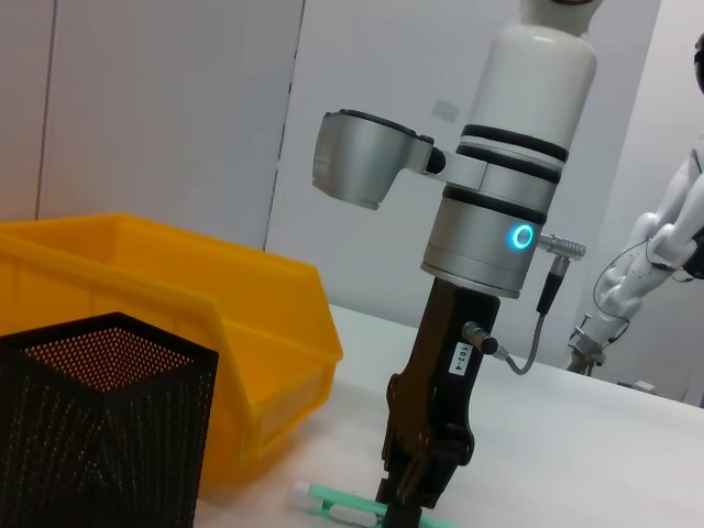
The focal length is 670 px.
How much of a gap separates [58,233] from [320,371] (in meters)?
0.218

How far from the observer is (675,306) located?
2486 millimetres

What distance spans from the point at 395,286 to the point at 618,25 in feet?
1.294

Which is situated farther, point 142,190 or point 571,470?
point 142,190

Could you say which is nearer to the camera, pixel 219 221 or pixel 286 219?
pixel 219 221

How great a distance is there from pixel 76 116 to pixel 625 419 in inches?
22.16

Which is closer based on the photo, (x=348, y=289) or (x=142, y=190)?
(x=142, y=190)

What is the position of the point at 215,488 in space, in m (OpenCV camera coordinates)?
(-0.079, 0.136, 0.413)

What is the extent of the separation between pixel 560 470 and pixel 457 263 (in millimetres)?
263

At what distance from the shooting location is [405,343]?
76.6 cm

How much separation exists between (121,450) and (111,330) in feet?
0.289

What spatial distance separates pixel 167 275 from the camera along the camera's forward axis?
545mm

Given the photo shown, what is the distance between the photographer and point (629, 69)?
753mm

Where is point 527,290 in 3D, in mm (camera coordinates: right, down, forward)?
(223, 29, 820)

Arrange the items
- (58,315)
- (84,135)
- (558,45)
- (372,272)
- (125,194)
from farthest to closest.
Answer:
(372,272) → (125,194) → (84,135) → (58,315) → (558,45)

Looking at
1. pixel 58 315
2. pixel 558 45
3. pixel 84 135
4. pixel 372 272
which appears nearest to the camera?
pixel 558 45

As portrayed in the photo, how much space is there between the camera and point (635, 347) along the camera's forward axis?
8.365 feet

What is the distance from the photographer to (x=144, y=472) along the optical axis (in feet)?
0.994

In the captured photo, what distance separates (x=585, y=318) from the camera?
2.154m

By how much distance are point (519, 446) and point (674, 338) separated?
2.226 metres

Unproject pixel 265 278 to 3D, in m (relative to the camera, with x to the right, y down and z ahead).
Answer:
(-0.060, 0.009, 0.513)

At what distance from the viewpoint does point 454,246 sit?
34.8cm

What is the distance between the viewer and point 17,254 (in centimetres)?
42.8
